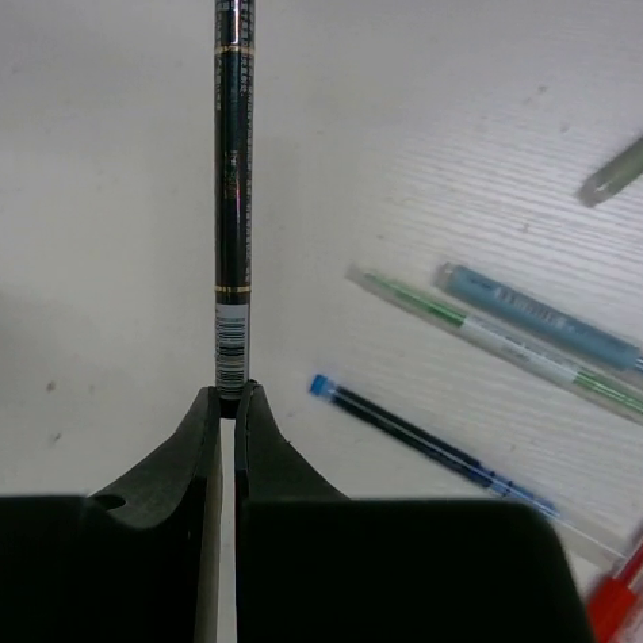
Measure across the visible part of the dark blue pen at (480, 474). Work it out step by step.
True span ≈ 14.3 cm
Edges: (316, 376), (619, 558)
Span in pixels = sqrt((619 - 316)^2 + (558 - 376)^2) = 353 px
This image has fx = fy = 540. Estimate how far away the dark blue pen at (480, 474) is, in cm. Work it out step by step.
Depth = focal length * true span / span in pixels = 540 * 14.3 / 353 = 21.9 cm
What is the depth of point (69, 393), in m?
0.278
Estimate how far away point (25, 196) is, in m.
0.286
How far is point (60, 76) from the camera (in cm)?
28.1
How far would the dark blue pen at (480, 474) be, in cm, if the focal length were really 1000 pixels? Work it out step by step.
Depth = focal length * true span / span in pixels = 1000 * 14.3 / 353 = 40.5 cm
